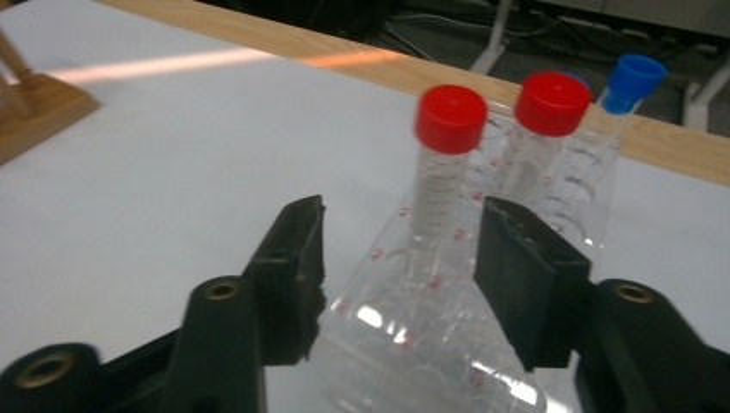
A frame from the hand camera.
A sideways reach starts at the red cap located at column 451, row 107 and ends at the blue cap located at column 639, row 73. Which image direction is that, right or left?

right

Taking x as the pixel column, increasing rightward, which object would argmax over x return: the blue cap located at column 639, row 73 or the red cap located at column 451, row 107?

the blue cap

